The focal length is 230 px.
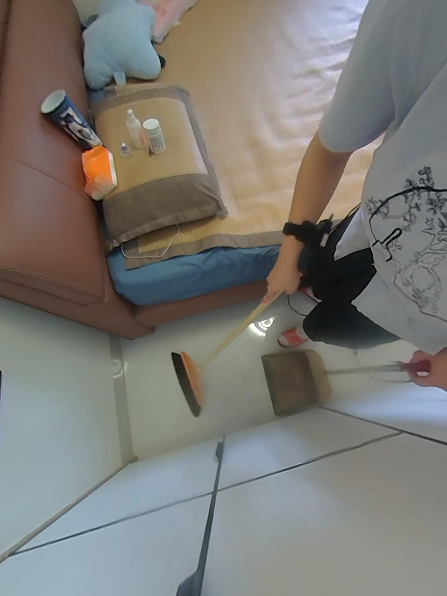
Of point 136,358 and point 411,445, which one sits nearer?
point 411,445

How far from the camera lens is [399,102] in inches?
8.12

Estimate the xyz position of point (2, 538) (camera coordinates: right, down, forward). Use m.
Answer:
(-0.613, 0.666, 0.647)

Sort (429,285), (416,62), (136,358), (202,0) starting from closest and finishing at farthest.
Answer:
(416,62), (429,285), (136,358), (202,0)

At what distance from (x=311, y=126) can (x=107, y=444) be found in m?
1.63

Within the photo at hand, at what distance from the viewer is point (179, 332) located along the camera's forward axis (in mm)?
1289

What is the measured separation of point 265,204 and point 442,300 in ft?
2.42

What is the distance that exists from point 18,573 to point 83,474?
548 millimetres

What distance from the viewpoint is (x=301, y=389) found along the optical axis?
1.06m

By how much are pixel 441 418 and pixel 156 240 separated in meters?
0.91

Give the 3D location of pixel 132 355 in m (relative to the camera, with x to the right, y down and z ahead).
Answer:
(-0.451, 0.284, 1.152)

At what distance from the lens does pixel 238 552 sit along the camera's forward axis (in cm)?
29.6

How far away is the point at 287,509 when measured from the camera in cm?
35.9

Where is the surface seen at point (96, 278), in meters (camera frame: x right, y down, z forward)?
(-0.397, -0.060, 0.732)

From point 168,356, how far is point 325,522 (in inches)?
39.52

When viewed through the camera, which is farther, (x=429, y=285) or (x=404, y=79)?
(x=429, y=285)

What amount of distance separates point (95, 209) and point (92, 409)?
2.650ft

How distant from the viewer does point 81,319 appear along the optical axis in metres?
0.84

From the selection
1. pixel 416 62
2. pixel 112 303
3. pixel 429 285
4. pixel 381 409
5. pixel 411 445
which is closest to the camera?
pixel 416 62

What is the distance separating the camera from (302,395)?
1.04m

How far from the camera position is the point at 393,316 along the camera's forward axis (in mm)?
384

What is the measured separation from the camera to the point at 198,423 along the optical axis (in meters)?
1.25
